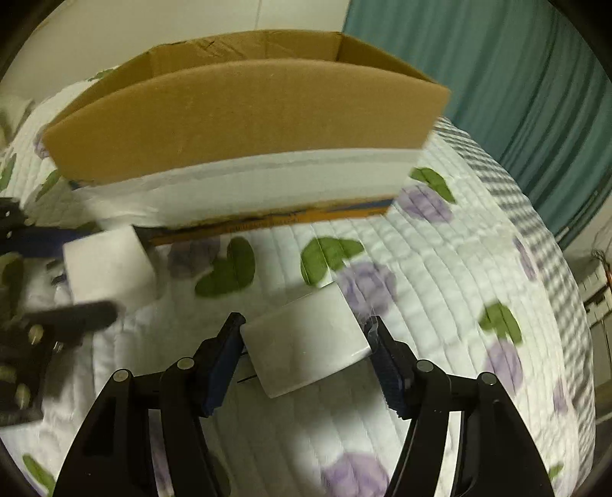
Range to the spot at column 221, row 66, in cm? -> About 6.2 cm
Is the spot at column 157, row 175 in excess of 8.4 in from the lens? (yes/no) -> No
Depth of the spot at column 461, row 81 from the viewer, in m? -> About 0.812 m
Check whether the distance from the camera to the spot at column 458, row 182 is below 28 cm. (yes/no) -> Yes
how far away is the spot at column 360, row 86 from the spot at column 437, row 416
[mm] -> About 123 mm
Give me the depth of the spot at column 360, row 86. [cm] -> About 8.0 cm
